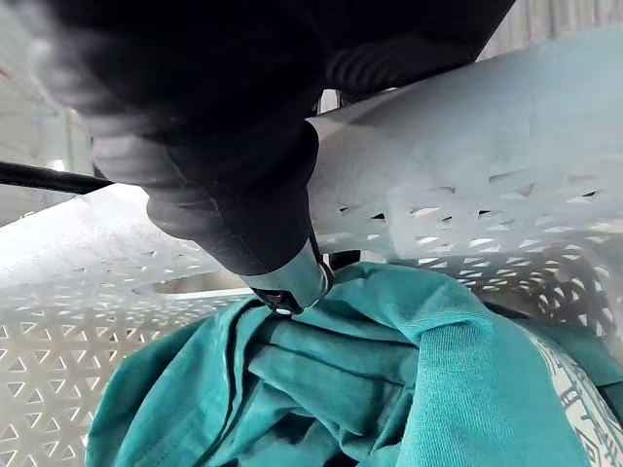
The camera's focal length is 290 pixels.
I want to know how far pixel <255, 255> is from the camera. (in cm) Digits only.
7.3

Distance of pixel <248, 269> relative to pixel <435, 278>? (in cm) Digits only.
7.0

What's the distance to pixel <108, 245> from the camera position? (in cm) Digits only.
10.5

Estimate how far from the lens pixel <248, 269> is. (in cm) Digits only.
7.8

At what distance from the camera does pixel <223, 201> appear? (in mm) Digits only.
60

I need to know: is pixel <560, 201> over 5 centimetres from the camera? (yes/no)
Yes.

